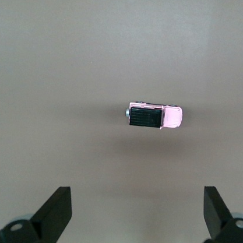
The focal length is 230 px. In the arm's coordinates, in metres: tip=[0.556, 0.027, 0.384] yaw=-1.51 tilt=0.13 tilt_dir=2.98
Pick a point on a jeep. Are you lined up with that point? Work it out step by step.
Jeep: pixel (155, 116)
Going straight down, the gripper lands at: (152, 96)
Gap right in the picture ≈ 0.009 m
Gap up in the picture ≈ -0.025 m
Picture right, in the arm's axes = (cos(yaw), sin(yaw)) = (cos(-1.51), sin(-1.51)) = (0.061, -0.998)
Picture up, in the arm's axes = (-sin(yaw), cos(yaw)) = (0.998, 0.061)
Move = gap right · picture right + gap up · picture up = 0.009 · (0.061, -0.998) + (-0.025) · (0.998, 0.061) = (-0.024, -0.011) m
New position = tip + move = (0.556, 0.027) + (-0.024, -0.011) = (0.532, 0.016) m
Length of the move = √((-0.024)² + (-0.011)²) = 0.026 m
Lined up (within 0.02 m)? 0.026 ≥ 0.02, so no
